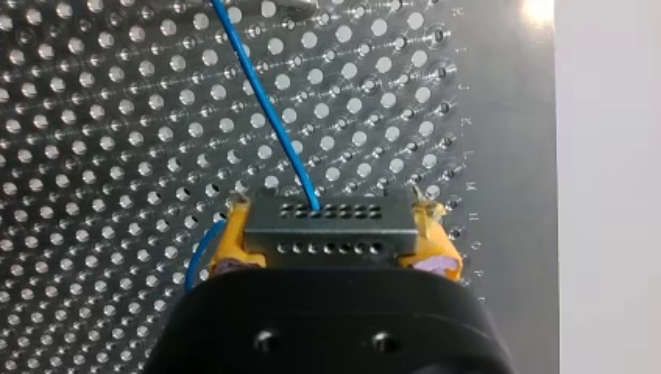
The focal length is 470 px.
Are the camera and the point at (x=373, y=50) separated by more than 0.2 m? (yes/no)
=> Yes.
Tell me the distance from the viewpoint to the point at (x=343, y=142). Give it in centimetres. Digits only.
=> 31.5
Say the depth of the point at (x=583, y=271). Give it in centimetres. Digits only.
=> 34.6
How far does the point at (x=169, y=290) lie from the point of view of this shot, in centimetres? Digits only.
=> 36.7
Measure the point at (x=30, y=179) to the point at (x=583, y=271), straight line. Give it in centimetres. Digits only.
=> 41.2
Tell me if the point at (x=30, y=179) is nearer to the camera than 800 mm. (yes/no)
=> Yes.
